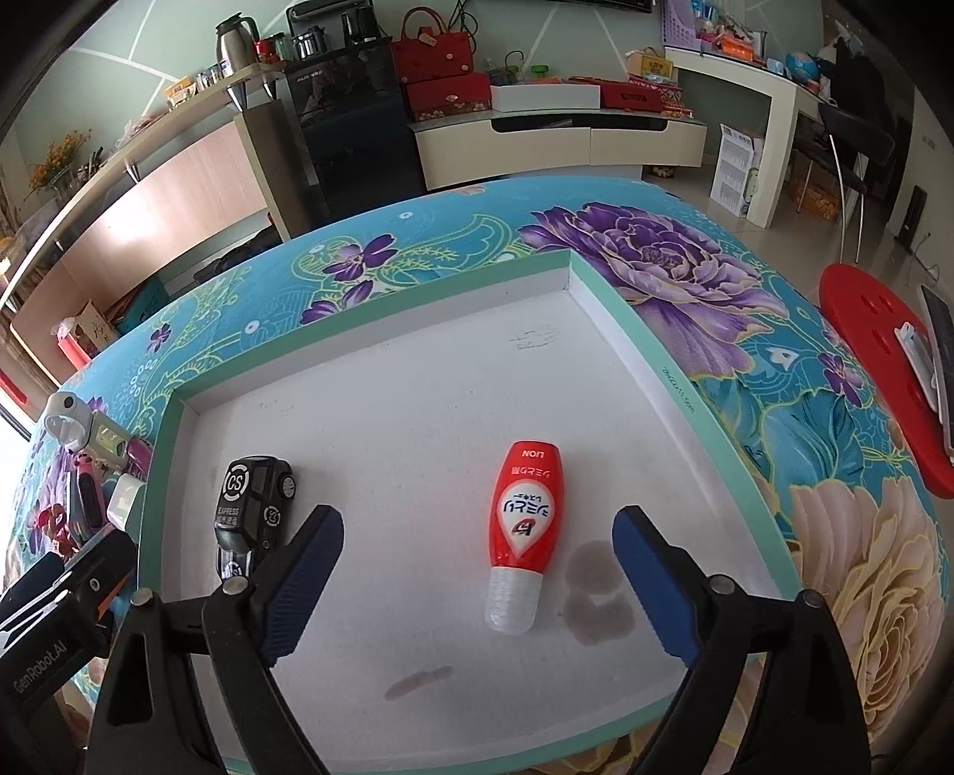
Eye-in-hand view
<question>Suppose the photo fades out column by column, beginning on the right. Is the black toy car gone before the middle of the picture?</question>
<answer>no</answer>
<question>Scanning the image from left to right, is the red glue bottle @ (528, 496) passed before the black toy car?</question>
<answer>no</answer>
